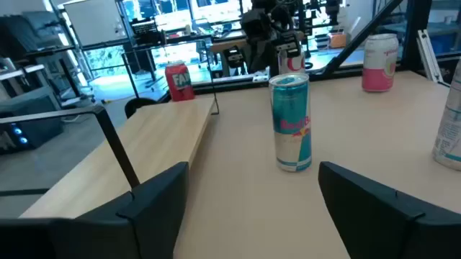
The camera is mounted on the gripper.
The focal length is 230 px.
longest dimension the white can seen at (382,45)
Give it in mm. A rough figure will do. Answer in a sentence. It's 125mm long.
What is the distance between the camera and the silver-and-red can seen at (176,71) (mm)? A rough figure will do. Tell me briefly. 600mm or so.
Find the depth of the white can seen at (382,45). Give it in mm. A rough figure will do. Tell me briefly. About 499mm.
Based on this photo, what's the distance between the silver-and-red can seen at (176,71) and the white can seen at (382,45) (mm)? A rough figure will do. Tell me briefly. roughly 477mm
